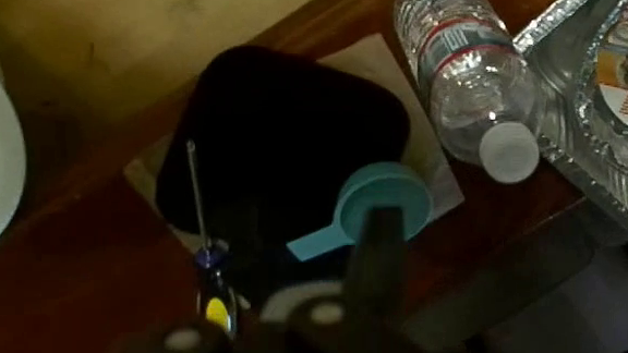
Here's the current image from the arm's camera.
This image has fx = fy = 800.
Prompt: Is it the case that the spot at pixel (438,331) is closer to the camera than the black pouch located at (286,140)? Yes or no?
Response: No.

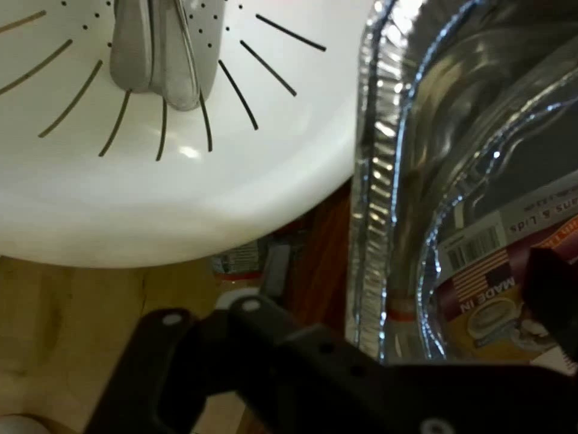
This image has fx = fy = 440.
Prompt: Is it the case that the spot at pixel (131,222) is closer to the camera than the spot at pixel (53,362)? Yes or no?
Response: Yes.

